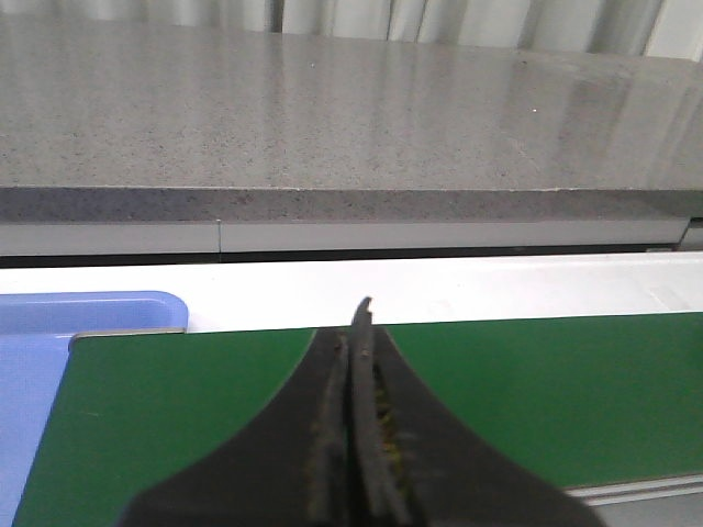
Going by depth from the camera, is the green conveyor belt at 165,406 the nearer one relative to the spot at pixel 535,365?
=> Yep
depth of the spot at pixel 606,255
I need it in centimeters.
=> Close to 68.9 cm.
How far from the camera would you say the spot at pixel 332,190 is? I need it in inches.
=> I'd estimate 22.1 in.
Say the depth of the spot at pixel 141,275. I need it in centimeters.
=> Around 56.2 cm.
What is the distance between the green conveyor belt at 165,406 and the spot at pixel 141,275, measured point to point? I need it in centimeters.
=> Approximately 24.4 cm.
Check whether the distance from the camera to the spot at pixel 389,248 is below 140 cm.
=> Yep
